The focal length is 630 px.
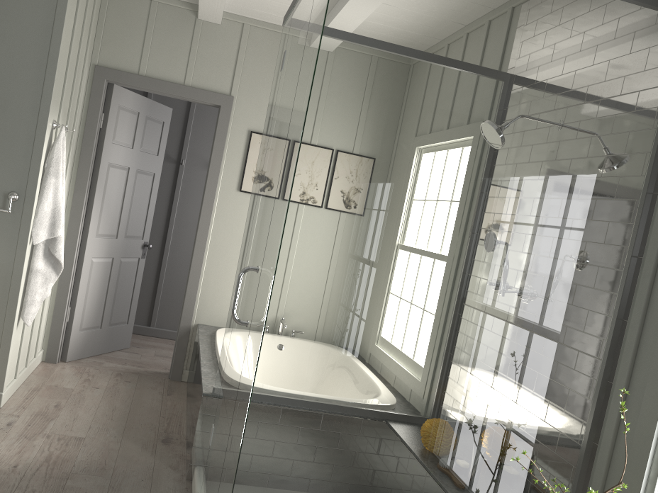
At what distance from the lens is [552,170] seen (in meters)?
2.09

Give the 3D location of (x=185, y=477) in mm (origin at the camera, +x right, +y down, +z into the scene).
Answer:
(-736, 1186, 3152)

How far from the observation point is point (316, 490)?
2.01 meters

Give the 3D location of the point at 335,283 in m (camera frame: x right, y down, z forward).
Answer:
(0.02, 0.12, 1.97)

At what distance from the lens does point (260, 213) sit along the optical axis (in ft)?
8.38

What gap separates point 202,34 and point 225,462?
3.36 m

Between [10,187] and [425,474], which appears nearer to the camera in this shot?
[425,474]

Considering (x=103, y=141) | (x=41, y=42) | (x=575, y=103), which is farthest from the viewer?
(x=103, y=141)

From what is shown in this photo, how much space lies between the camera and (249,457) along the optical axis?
1954 mm

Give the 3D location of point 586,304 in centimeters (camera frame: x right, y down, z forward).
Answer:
(87, 20, 216)

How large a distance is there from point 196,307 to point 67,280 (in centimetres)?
96

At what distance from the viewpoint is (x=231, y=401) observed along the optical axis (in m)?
2.36

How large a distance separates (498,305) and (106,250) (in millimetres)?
3534

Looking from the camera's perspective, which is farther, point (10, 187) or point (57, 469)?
point (10, 187)

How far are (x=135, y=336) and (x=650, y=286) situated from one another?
4.78 metres

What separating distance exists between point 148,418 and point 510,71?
9.74 ft

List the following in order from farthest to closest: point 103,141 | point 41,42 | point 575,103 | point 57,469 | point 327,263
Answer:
1. point 103,141
2. point 41,42
3. point 57,469
4. point 575,103
5. point 327,263

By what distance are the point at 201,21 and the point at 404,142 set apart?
3122 mm

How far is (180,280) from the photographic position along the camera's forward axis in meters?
5.97

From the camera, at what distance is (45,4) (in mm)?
3392

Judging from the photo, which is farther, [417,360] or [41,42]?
[41,42]

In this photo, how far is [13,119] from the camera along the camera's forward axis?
3405mm

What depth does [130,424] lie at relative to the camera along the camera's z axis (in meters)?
3.68
